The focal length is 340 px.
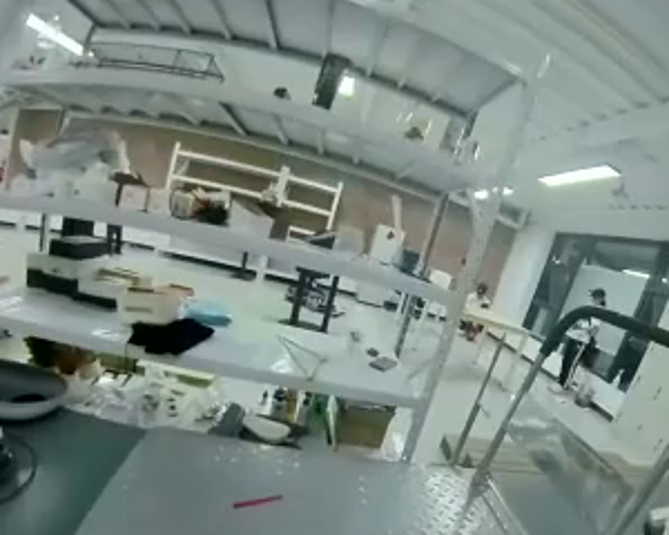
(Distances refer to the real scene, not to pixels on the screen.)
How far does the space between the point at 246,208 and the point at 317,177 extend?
16.416ft

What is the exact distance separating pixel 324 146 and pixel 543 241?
4408 mm

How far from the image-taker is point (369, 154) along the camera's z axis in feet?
4.596

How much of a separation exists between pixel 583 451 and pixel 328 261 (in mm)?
900

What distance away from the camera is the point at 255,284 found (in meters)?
5.555

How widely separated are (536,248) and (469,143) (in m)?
4.392

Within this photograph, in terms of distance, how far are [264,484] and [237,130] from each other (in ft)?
4.583

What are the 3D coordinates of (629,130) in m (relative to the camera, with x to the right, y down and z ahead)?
(2.177, -1.278, 2.063)

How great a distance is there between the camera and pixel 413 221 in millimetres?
5847

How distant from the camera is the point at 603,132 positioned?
2.362 metres

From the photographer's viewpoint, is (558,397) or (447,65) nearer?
(447,65)

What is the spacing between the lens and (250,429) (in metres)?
1.351

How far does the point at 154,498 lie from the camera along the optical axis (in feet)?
2.060

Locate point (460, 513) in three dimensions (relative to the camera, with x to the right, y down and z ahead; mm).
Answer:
(312, 656, 696)

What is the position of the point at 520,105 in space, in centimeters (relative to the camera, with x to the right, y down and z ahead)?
(60.3, -60.9, 107.7)

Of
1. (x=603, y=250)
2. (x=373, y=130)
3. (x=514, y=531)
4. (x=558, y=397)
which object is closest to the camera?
(x=514, y=531)

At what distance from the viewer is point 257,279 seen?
570.2 centimetres

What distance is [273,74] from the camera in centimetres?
428.6

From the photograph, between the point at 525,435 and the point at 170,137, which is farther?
the point at 170,137

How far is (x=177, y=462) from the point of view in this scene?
30.03 inches

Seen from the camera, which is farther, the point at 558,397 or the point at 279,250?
the point at 558,397

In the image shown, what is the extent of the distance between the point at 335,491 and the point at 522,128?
1.302 meters

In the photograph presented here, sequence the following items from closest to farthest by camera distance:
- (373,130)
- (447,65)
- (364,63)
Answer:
(373,130), (447,65), (364,63)
